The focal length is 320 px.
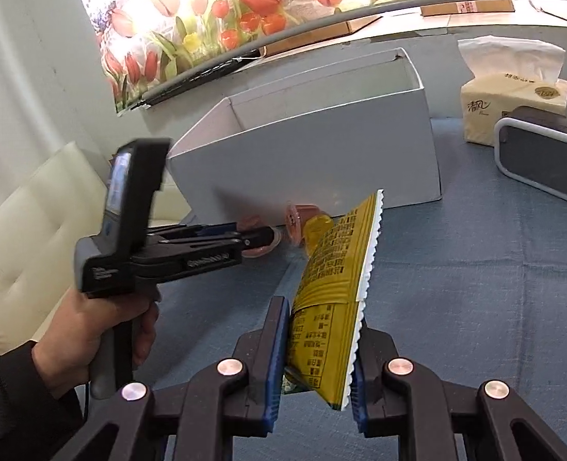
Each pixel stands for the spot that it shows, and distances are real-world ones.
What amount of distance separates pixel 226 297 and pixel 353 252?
24.1 centimetres

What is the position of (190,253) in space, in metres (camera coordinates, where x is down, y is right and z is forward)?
(0.016, -0.064, 0.212)

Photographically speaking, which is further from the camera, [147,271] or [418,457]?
[147,271]

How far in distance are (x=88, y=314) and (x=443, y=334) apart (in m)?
0.245

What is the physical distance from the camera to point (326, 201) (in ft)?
1.058

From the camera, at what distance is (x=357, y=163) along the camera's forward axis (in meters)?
0.286

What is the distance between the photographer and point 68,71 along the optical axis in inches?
39.26

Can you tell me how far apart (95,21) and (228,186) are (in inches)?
33.05

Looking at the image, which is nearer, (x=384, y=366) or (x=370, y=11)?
(x=384, y=366)

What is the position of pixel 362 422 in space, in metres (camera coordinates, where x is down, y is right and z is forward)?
(0.045, 0.018, 0.063)

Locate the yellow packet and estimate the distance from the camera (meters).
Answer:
(332, 280), 0.092 meters

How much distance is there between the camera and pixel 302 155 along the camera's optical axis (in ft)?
0.963

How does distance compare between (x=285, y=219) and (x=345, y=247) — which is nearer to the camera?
(x=345, y=247)

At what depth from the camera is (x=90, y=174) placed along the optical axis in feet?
3.814

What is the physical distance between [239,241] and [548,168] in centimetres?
28.9

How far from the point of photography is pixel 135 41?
650 millimetres

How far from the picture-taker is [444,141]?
365mm

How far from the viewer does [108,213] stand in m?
0.210
